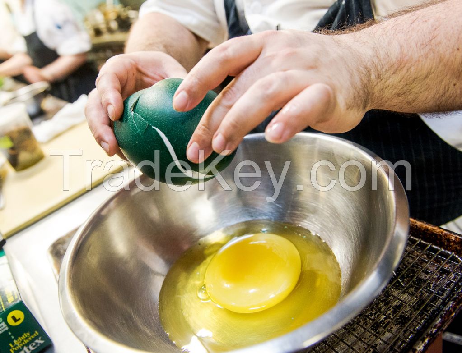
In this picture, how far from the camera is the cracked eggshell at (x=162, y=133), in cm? about 39.7 centimetres
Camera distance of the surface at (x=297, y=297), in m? about 0.440 metres
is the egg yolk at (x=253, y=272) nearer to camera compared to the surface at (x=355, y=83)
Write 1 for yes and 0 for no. 0
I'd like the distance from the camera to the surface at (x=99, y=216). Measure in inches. about 18.4 inches
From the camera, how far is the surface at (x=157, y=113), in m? about 0.399 metres
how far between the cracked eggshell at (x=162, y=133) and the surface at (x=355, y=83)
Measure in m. about 0.148 metres
